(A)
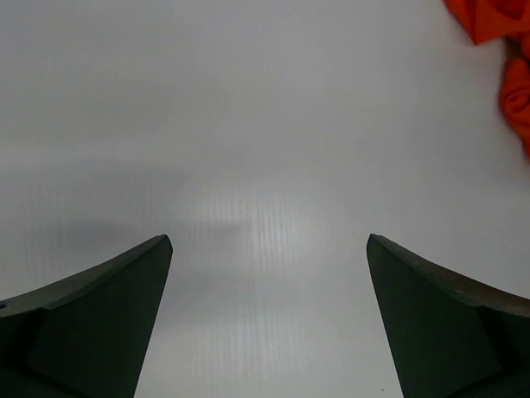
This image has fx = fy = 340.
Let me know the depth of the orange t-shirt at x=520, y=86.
0.346 m
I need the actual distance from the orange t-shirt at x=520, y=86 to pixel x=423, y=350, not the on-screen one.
0.372 m
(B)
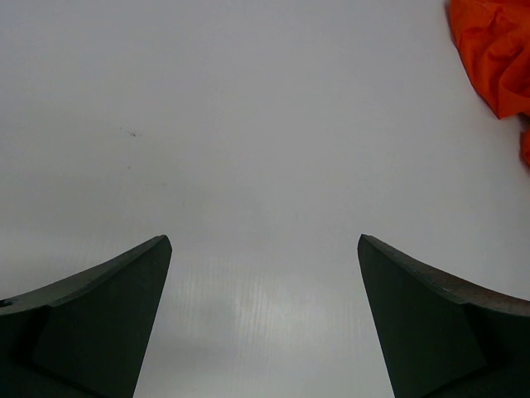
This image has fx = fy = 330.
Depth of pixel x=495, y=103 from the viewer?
0.448 m
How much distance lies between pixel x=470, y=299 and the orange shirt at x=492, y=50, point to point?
0.532 m
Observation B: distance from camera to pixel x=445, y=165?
0.389 m
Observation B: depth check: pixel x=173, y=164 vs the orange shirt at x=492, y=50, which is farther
the orange shirt at x=492, y=50
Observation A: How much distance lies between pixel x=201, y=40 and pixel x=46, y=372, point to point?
0.255 m
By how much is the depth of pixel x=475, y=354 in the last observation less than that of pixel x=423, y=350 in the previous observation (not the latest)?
0.027 m
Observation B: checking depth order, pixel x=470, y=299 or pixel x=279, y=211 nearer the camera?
pixel x=470, y=299
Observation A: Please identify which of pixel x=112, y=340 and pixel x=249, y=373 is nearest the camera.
pixel x=112, y=340
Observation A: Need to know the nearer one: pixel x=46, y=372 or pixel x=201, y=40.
pixel x=46, y=372
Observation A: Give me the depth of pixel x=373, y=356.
0.285 m
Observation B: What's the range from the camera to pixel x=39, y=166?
0.262 m
